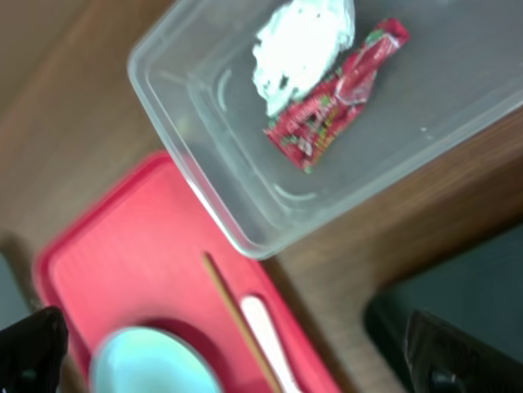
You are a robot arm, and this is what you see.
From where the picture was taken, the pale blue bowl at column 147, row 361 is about 424 mm away.
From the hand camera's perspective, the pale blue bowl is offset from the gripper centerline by 287 mm down.
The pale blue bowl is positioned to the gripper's left.
